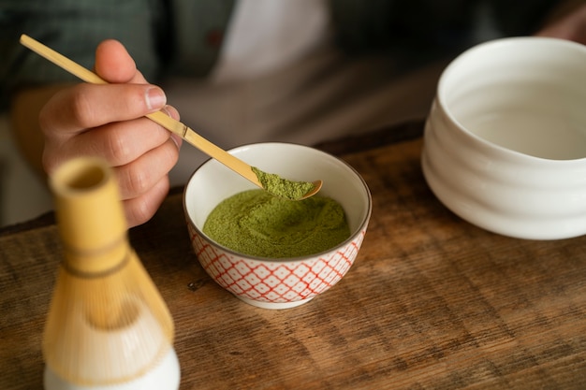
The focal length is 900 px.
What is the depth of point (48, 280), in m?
0.50
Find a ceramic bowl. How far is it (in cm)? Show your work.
Location: (283, 270)
Edges: (191, 240), (371, 209)
Apparent span = √((371 - 191)² + (240 - 209)²) = 183 px
True span ≈ 9.6 cm
Distance from the camera = focal length · true span / apparent span = 900 · 9.6 / 183 = 47.2 cm
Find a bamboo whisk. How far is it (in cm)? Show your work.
Location: (101, 287)
Edges: (82, 158), (114, 382)
Apparent span = √((114 - 82)² + (382 - 158)²) = 226 px
True span ≈ 9.6 cm
Distance from the camera = focal length · true span / apparent span = 900 · 9.6 / 226 = 38.2 cm
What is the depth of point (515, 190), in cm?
50.6
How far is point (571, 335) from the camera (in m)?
0.48
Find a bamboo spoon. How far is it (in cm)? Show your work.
Location: (164, 121)
Edges: (21, 39), (307, 196)
Apparent span = √((307 - 21)² + (196 - 39)²) = 326 px
True span ≈ 17.3 cm
Distance from the camera = focal length · true span / apparent span = 900 · 17.3 / 326 = 47.8 cm
